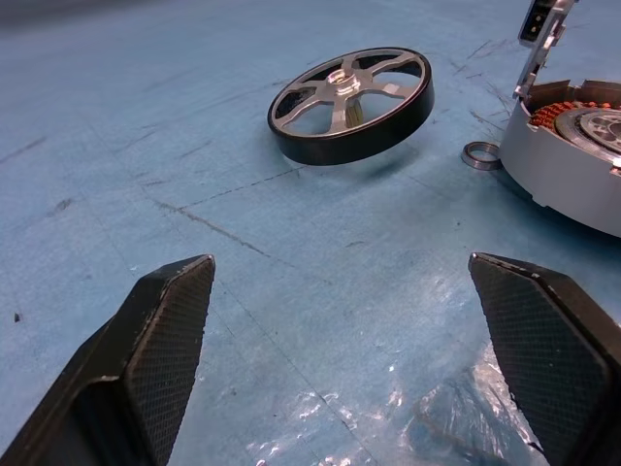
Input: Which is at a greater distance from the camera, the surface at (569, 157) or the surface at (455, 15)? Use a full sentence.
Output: Of the surface at (569, 157) and the surface at (455, 15), the one sitting further away is the surface at (455, 15).
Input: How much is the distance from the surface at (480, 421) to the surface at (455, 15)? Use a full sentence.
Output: The 3D distance between the surface at (480, 421) and the surface at (455, 15) comes to 35.0 cm.
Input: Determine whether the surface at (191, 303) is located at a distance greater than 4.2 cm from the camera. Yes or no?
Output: Yes
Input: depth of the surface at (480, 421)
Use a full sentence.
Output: The camera is separated from the surface at (480, 421) by 10.8 cm.
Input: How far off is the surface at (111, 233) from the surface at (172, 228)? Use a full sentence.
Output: The real-world distance between the surface at (172, 228) and the surface at (111, 233) is approximately 2.8 cm.
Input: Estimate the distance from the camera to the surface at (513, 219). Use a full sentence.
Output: The z-distance from the camera to the surface at (513, 219) is 16.1 cm.
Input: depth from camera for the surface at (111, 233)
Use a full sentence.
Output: The camera sees the surface at (111, 233) at a depth of 16.9 cm.
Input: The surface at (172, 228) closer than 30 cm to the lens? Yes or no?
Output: Yes
